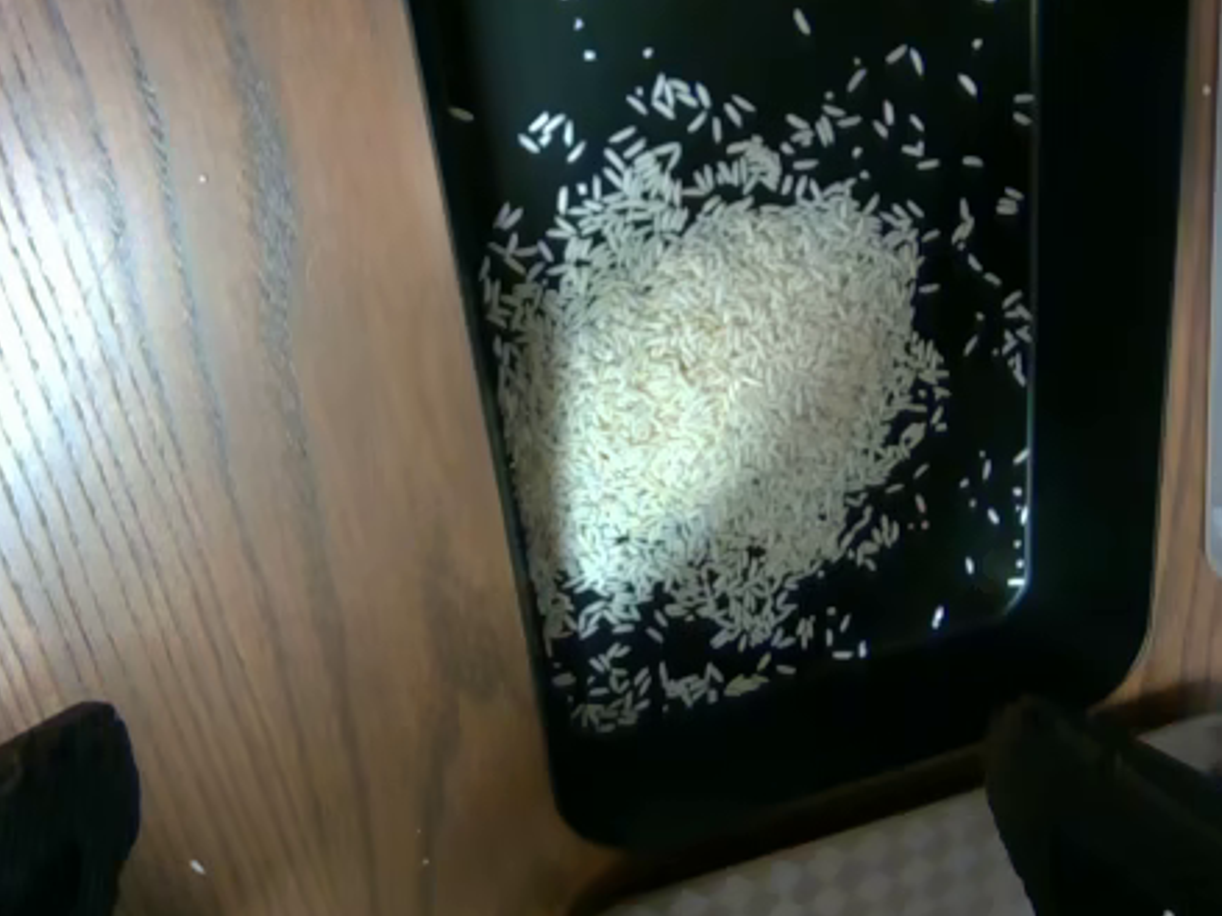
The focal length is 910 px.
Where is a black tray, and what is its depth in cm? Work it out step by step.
Position in the image: (669, 778)
Endpoints: (482, 385), (1162, 385)
Size in pixels = 1162 - 482 = 680 px
Physical size ≈ 19.1 cm
Distance = focal length × physical size / size in pixels = 910 × 19.1 / 680 = 25.6 cm
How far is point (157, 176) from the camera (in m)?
0.214
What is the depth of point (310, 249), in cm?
22.7
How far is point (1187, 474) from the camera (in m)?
0.311
